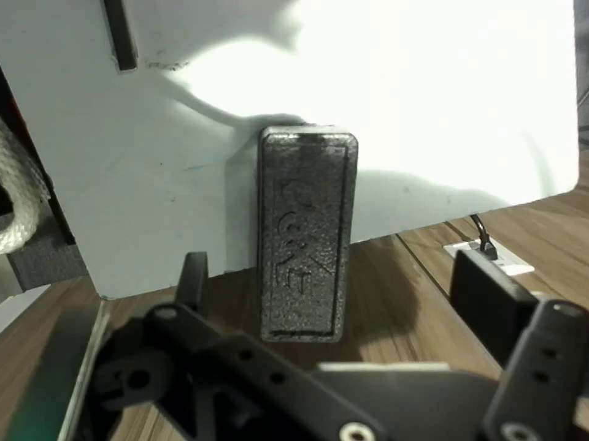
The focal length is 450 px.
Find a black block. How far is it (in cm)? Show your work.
Position in the image: (310, 233)
Endpoints: (303, 341), (308, 126)
Apparent size = √((308 − 303)² + (341 − 126)²) = 215 px
Real size ≈ 12.4 cm
Depth = focal length × real size / apparent size = 450 × 12.4 / 215 = 26.0 cm
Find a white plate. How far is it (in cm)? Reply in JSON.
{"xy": [148, 196], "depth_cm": 27.7}
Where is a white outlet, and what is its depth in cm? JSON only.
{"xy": [513, 264], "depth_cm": 70.9}
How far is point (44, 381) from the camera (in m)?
0.087
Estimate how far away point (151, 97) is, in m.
0.258
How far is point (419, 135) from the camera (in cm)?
25.3
